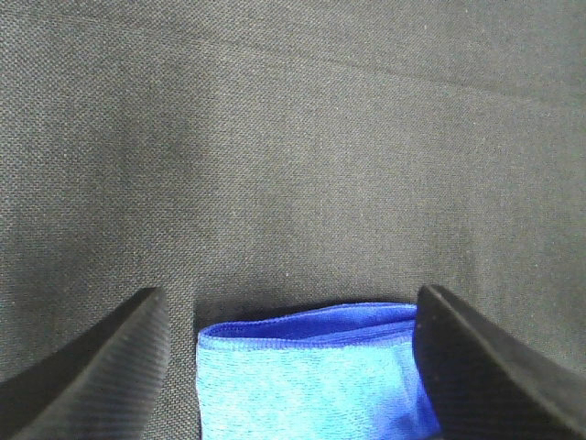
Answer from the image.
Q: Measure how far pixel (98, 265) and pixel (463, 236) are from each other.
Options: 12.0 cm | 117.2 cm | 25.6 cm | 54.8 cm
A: 25.6 cm
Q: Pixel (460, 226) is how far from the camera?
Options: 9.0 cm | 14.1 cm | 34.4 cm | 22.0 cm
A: 34.4 cm
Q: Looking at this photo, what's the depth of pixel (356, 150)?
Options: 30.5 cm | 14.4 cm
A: 30.5 cm
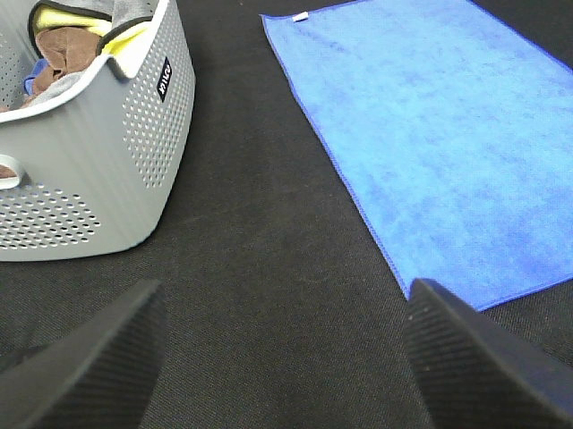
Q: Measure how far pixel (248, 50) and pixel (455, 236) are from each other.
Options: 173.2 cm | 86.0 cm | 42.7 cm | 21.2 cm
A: 42.7 cm
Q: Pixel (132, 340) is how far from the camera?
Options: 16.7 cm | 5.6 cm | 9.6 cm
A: 9.6 cm
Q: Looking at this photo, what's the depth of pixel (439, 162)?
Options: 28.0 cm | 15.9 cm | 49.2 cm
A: 49.2 cm
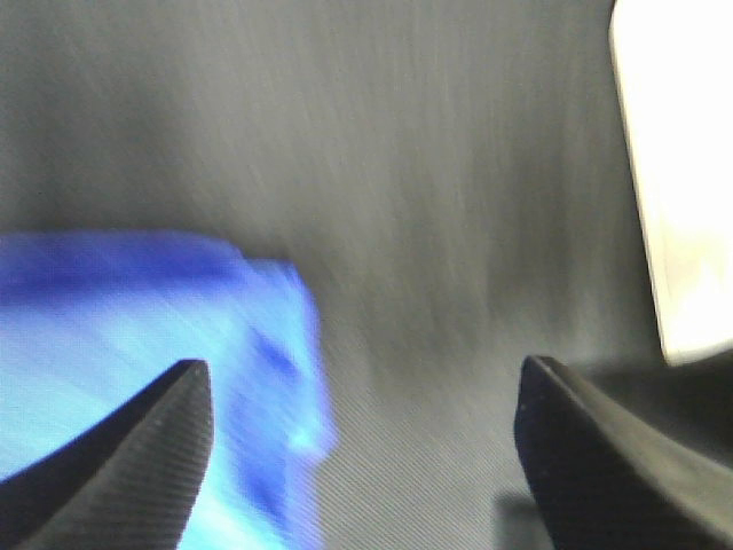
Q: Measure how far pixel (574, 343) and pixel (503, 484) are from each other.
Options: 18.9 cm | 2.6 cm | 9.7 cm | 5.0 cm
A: 9.7 cm
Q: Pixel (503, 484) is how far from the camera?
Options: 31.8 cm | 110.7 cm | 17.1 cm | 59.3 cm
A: 31.8 cm
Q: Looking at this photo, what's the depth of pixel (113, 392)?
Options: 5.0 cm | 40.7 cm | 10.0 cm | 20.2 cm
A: 20.2 cm
